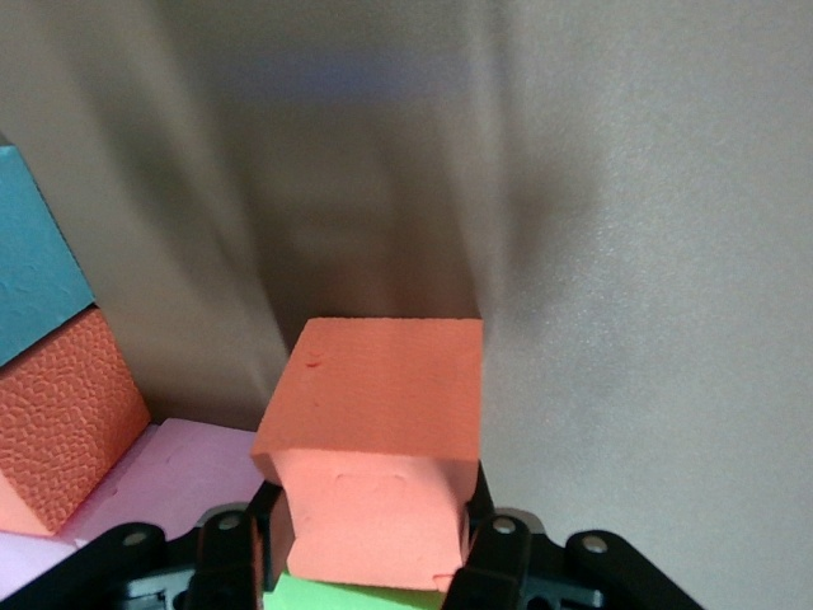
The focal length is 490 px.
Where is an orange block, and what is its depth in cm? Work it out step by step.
Position in the image: (71, 406)
Endpoints: (74, 317), (74, 510)
Span in the image = 510 − 317 = 193 px
Real span ≈ 7.2 cm
Distance = focal length × real span / span in the image = 490 × 7.2 / 193 = 18.3 cm
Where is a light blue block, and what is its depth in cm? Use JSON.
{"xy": [43, 286], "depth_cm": 16.8}
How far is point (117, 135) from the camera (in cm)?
14.9
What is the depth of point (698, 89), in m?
0.118
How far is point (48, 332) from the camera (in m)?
0.169
